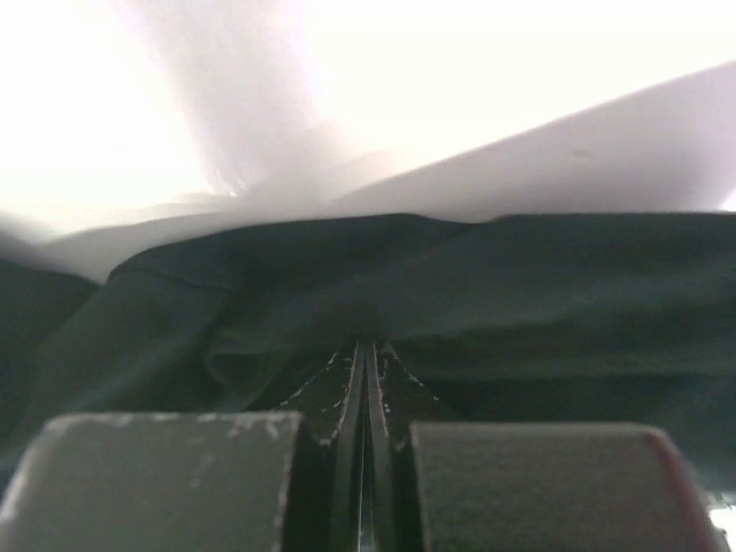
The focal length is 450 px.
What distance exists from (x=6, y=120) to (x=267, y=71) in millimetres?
57

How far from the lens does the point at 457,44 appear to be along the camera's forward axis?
0.094 m

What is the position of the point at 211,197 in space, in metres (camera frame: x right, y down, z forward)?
(-0.043, -0.023, 0.120)

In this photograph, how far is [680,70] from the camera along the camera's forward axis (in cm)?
10.7

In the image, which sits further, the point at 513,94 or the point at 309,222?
the point at 309,222

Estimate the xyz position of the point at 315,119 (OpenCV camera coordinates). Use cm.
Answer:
(-1.3, -3.8, 10.5)

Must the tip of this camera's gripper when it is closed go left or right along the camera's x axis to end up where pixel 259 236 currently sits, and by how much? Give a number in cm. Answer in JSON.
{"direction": "left", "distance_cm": 3.1}

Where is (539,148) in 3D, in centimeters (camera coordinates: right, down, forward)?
(4.6, -3.6, 12.1)

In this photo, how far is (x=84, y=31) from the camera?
8.3 cm

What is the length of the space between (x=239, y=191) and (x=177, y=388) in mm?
64

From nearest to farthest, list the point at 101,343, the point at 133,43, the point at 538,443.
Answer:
the point at 538,443
the point at 133,43
the point at 101,343

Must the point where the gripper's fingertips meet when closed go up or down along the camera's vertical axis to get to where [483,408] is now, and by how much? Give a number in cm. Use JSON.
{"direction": "down", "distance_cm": 2.2}

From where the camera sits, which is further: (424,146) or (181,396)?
(181,396)

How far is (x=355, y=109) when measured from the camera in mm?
104

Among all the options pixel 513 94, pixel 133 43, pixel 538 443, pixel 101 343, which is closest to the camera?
pixel 538 443

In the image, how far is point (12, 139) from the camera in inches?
3.88

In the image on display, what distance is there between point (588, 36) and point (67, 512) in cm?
11.8

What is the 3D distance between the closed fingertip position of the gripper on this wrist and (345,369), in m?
0.046

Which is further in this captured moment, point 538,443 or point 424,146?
point 424,146

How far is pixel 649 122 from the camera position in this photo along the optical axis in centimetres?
11.9

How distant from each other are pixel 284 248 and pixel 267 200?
1.7 cm

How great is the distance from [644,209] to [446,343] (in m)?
0.082

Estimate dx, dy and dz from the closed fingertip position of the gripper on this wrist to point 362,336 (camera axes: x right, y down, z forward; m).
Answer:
(-0.001, -0.001, -0.015)

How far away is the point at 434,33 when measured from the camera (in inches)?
3.62

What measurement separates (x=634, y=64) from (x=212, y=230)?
11.7 centimetres

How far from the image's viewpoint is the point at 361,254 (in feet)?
0.453

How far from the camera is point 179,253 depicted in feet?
0.434
